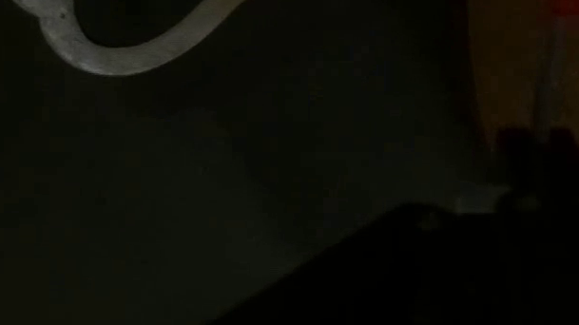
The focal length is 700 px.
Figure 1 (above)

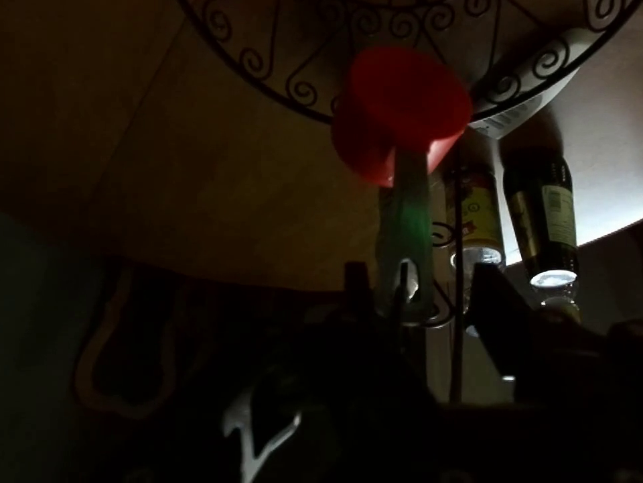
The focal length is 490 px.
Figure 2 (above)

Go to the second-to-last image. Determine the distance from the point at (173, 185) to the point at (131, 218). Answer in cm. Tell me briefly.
Just about 5.7 cm.
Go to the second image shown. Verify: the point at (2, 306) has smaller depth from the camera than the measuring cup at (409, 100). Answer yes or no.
no
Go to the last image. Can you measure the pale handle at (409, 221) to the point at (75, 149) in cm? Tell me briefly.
It comes to 61.2 cm.
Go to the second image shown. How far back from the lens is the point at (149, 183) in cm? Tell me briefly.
It's 69.0 cm away.
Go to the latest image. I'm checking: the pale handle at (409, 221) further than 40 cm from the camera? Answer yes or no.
no
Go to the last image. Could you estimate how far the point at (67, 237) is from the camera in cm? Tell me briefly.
It's about 84.4 cm away.
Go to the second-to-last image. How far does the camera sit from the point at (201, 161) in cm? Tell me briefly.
That's 82.7 cm.
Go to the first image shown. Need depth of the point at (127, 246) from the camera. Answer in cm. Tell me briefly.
The point at (127, 246) sits about 83.8 cm away.
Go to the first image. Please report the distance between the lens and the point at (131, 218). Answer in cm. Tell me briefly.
Roughly 83.1 cm.
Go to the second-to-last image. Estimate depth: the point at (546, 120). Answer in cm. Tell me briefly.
I'd estimate 16.3 cm.
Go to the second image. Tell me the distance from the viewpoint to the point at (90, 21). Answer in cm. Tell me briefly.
48.6 cm.
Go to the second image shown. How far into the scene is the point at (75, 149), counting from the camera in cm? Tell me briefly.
Depth: 64.9 cm.
